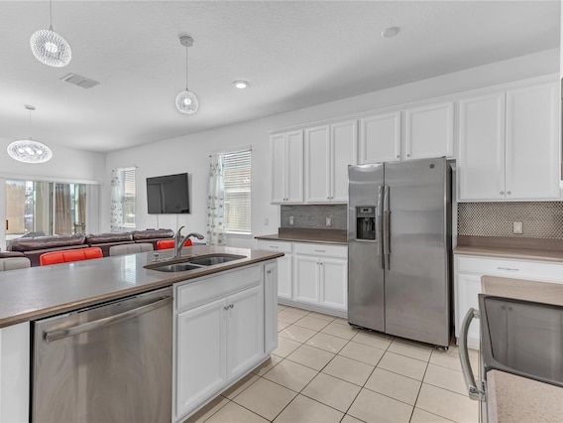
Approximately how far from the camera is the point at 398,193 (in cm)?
299

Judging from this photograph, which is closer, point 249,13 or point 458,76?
point 249,13

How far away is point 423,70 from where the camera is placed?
334 centimetres

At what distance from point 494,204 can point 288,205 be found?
2.48 metres

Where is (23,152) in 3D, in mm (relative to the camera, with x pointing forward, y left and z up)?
(4298, 3907, 892)

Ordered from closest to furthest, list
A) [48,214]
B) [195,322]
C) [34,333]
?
1. [34,333]
2. [195,322]
3. [48,214]

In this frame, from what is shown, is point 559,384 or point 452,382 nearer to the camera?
point 559,384

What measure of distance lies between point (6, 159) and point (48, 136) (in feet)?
3.48

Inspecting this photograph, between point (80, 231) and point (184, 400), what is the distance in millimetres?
7456

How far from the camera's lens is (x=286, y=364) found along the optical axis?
250 cm

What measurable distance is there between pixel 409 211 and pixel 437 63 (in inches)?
64.3

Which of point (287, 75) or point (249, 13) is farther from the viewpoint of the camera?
point (287, 75)

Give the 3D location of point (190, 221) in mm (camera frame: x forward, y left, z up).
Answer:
(5936, 1855, -212)

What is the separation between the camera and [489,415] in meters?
0.69

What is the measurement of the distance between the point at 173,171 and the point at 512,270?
5756mm

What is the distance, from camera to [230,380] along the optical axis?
2026 millimetres

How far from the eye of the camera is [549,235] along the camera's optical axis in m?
2.91

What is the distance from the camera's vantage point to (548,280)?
2.46 metres

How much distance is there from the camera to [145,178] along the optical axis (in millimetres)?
6817

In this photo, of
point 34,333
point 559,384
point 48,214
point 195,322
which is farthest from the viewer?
point 48,214

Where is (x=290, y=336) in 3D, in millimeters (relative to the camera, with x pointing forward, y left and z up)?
(3071, -94, -1293)

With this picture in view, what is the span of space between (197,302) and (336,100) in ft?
11.3

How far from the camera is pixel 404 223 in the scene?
116 inches
